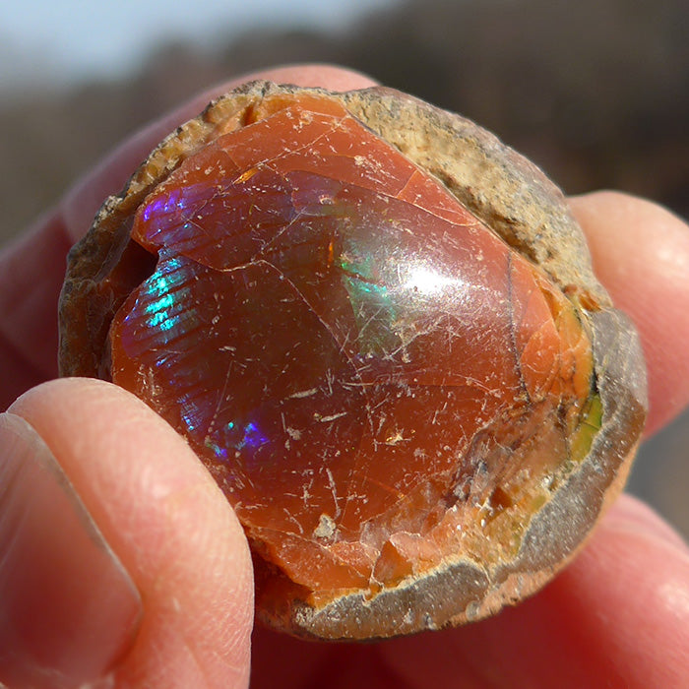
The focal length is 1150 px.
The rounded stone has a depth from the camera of 2.8 inches.
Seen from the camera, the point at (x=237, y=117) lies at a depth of 3.1 inches.
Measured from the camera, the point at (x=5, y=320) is 4.2 inches away.
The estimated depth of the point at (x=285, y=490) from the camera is 2.8 inches.
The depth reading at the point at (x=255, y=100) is 3.1 inches.
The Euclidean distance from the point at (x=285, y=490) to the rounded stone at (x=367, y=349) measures 0.4 inches.
